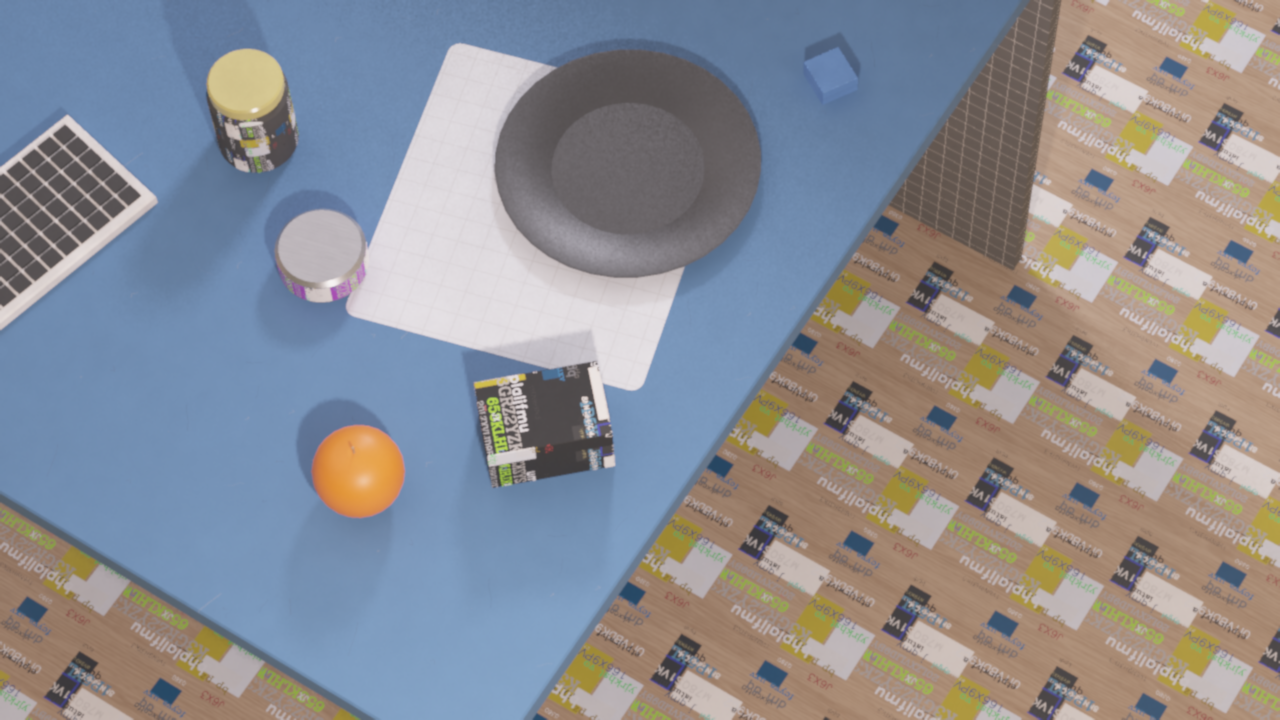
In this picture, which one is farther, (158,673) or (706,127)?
(158,673)

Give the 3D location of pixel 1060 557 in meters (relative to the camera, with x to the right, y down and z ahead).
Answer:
(0.457, 0.215, 3.627)

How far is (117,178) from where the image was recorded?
3144 mm

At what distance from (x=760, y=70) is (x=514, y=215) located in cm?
28.7

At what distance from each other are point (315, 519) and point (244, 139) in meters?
0.37

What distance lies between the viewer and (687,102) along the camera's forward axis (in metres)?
3.18

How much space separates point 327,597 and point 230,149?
17.97 inches

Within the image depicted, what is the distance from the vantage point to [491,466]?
9.722 ft

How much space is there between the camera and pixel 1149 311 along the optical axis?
12.355 ft

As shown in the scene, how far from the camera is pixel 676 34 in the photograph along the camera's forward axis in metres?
3.22

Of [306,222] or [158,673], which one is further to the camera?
[158,673]

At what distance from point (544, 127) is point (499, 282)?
168mm

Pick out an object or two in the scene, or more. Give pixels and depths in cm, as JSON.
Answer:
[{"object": "box", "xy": [545, 424], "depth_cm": 295.8}, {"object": "plate", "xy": [627, 163], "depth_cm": 315.3}]

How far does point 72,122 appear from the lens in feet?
10.43

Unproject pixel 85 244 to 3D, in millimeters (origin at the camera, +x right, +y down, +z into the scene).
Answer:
(-518, -108, 3115)

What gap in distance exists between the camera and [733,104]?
3.17m

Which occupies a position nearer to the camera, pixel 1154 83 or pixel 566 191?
pixel 566 191

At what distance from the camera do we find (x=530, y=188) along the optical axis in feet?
10.29
